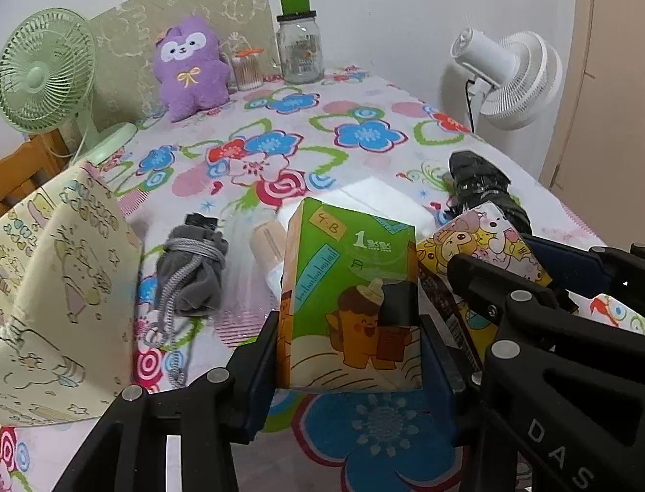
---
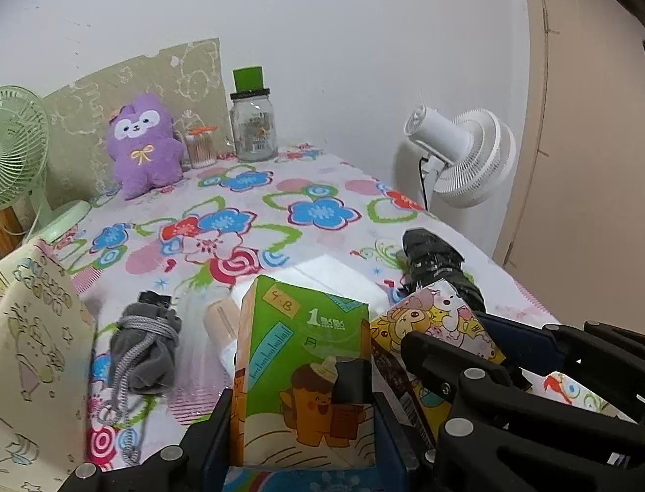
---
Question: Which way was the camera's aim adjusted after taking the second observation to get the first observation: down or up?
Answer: down

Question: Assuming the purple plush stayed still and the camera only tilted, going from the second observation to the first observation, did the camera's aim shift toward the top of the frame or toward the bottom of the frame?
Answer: toward the bottom of the frame

